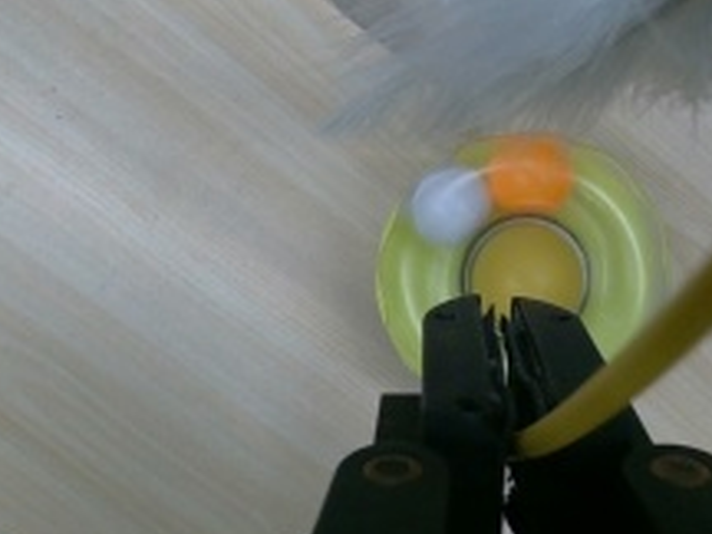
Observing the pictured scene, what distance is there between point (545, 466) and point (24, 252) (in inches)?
9.58

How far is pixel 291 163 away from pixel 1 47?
0.345 feet

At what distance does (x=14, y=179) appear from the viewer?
270 millimetres

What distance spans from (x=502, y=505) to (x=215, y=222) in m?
0.201

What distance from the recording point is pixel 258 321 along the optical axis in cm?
26.9

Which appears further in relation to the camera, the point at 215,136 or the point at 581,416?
the point at 215,136

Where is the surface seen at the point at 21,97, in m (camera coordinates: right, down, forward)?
(-0.114, -0.058, 0.265)

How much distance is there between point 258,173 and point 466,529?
198mm

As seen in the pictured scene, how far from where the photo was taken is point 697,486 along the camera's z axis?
6.4cm

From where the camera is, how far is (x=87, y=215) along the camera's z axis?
0.269m

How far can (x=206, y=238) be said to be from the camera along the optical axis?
0.266 meters

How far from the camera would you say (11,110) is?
266 millimetres

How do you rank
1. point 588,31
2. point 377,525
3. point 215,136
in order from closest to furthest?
point 377,525 < point 588,31 < point 215,136

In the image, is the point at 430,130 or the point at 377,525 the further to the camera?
the point at 430,130

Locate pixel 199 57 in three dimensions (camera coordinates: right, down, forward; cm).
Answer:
(-5.2, -7.1, 25.6)

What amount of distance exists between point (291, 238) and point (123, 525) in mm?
135

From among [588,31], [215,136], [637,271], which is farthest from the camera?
[215,136]

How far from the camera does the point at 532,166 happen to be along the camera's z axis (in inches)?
7.92

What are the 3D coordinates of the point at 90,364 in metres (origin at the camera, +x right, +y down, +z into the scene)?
(-0.098, 0.037, 0.278)

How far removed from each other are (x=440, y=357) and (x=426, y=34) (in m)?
0.178

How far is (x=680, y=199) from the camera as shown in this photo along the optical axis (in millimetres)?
246

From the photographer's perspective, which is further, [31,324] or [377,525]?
[31,324]

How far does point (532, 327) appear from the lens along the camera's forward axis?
4.19 inches
